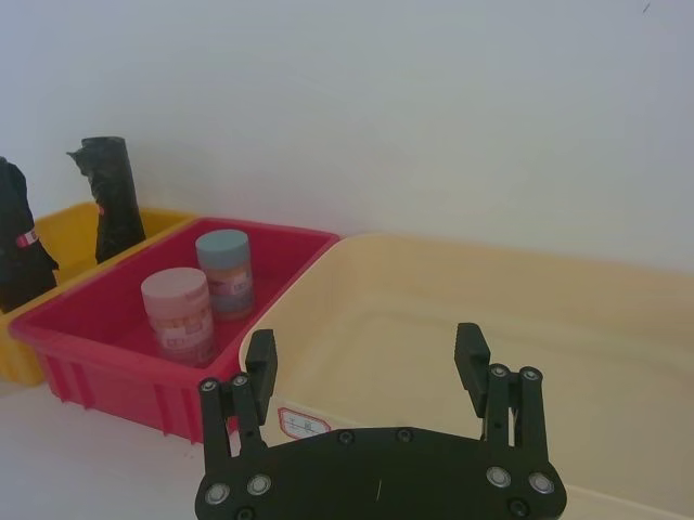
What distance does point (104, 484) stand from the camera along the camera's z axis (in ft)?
0.89

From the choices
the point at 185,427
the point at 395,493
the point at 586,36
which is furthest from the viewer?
the point at 586,36

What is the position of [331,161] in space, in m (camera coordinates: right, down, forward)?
(-0.018, -0.099, 0.434)

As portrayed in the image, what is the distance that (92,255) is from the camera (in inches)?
21.48

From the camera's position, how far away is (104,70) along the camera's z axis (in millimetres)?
477

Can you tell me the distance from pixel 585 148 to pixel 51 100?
23.46 inches

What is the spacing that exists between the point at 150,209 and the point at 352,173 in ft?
0.89

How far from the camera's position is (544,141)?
36.0 cm

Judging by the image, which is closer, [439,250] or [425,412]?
[425,412]

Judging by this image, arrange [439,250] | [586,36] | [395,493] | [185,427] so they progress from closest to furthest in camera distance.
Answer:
[395,493] → [185,427] → [586,36] → [439,250]

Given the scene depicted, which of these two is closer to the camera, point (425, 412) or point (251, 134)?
point (425, 412)

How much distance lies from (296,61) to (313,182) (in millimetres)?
118

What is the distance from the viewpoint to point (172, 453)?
11.47 inches

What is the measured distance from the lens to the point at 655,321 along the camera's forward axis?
37.0cm

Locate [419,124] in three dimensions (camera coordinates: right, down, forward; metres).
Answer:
(0.064, -0.124, 0.389)

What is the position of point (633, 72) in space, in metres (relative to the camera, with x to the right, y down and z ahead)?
(0.215, -0.142, 0.318)

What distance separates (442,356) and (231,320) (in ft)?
0.67

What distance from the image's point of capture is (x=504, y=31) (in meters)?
0.33

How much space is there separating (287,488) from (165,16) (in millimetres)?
473

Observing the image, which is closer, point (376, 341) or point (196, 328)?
point (196, 328)

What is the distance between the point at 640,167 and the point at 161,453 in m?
0.43

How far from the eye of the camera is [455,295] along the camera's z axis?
1.392 ft

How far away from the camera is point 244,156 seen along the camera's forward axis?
0.46 metres
